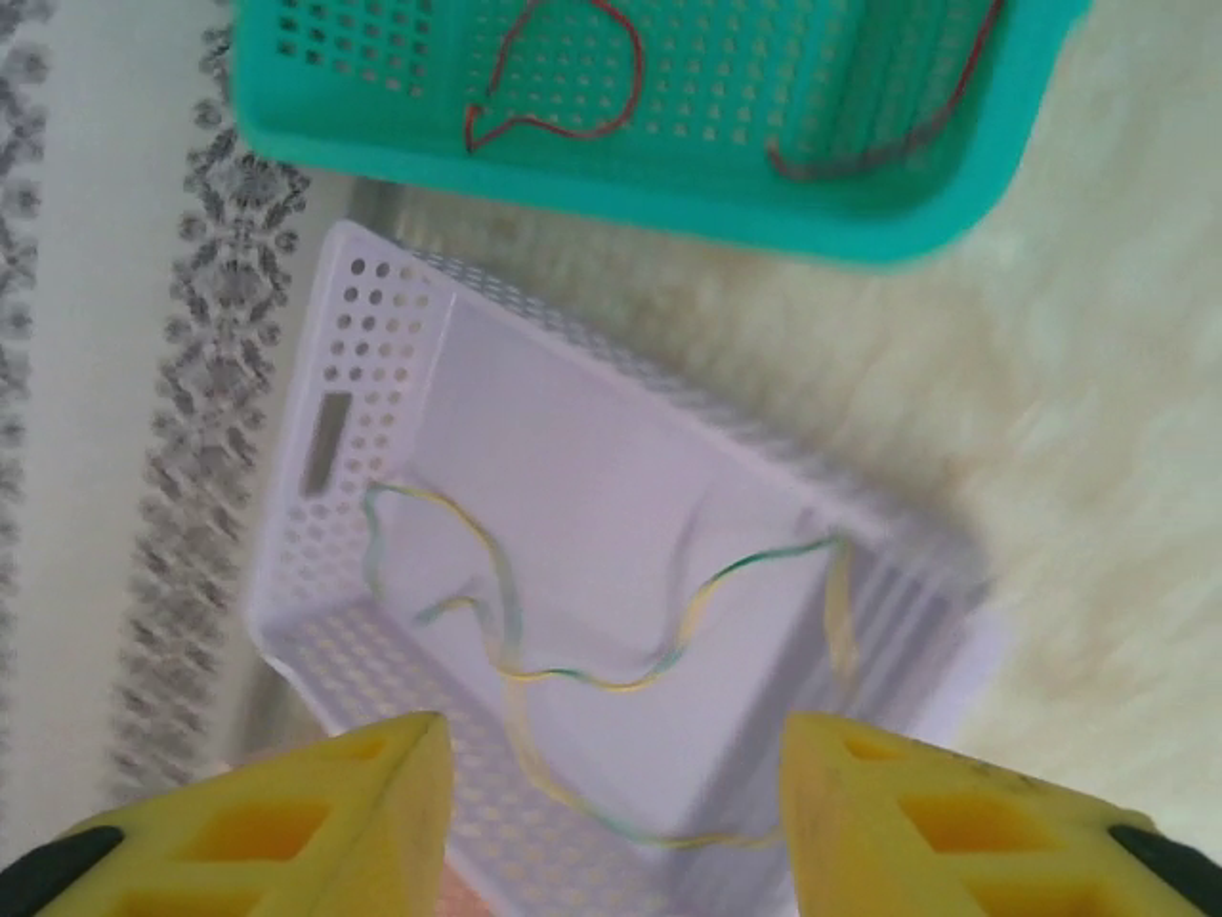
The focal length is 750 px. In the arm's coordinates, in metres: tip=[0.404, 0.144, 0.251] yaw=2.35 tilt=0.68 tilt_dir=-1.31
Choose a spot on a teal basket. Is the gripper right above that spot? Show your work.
Teal basket: at (363, 86)
Where the gripper would land: (973, 488)
Gap right in the picture ≈ -0.286 m
Gap up in the picture ≈ 0.191 m
Picture right, in the arm's axes = (cos(yaw), sin(yaw)) = (cos(2.35), sin(2.35)) = (-0.703, 0.711)
Picture up, in the arm's axes = (-sin(yaw), cos(yaw)) = (-0.711, -0.703)
Move = gap right * picture right + gap up * picture up = -0.286 * (-0.703, 0.711) + 0.191 * (-0.711, -0.703) = (0.065, -0.338) m
Target = tip + move = (0.404, 0.144) + (0.065, -0.338) = (0.469, -0.194) m
Distance to move = sqrt(0.065^2 + (-0.338)^2) = 0.344 m
Lined up (within 0.02 m)? 0.344 >= 0.02, so no
